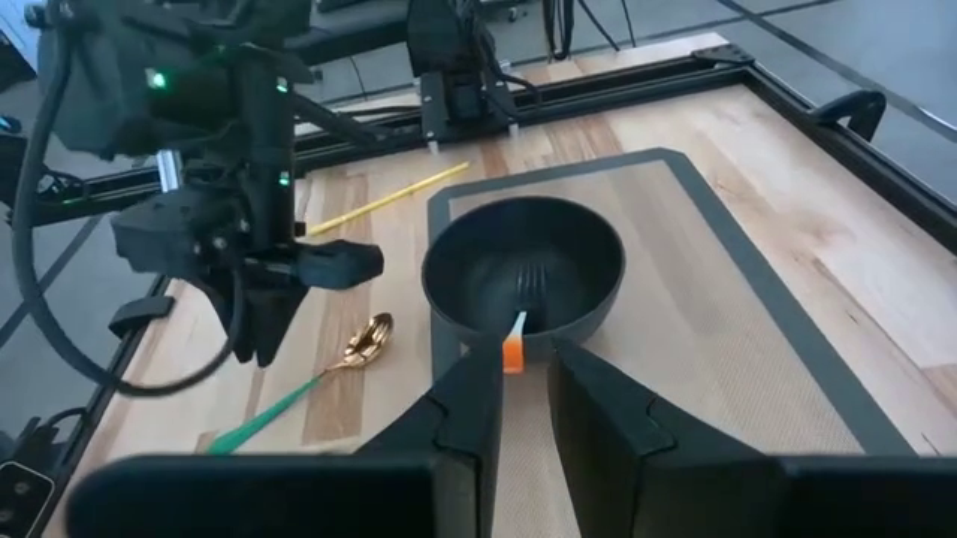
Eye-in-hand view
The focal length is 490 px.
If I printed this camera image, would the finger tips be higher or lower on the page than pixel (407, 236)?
lower
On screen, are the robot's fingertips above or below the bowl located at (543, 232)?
below
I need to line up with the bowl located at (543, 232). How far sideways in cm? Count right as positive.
+4.1
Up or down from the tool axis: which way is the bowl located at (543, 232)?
down
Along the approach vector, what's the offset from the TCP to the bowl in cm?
30.5
